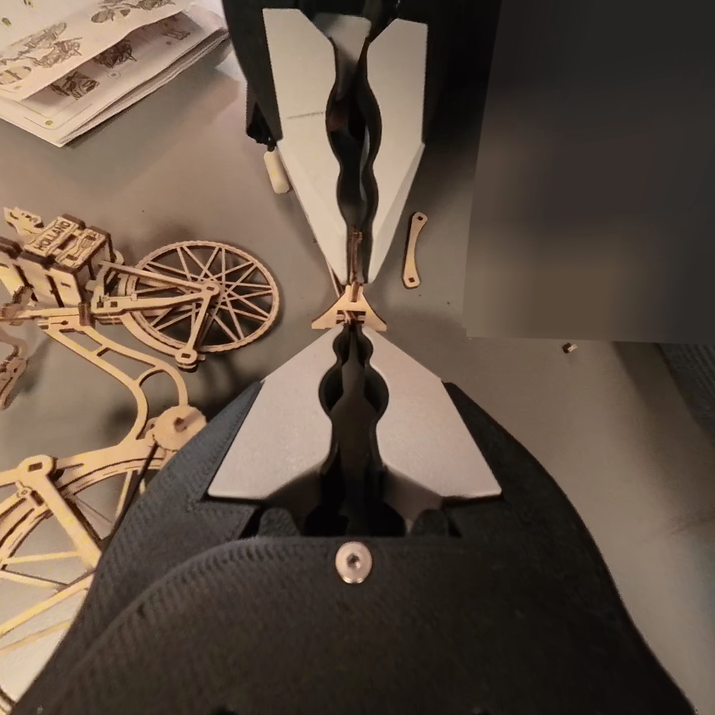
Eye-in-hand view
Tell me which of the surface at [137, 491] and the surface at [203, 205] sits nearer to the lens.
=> the surface at [137, 491]
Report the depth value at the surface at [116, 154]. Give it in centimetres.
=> 18.1 cm
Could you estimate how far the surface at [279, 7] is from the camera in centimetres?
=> 11.0 cm
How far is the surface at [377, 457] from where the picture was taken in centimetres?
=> 7.3 cm
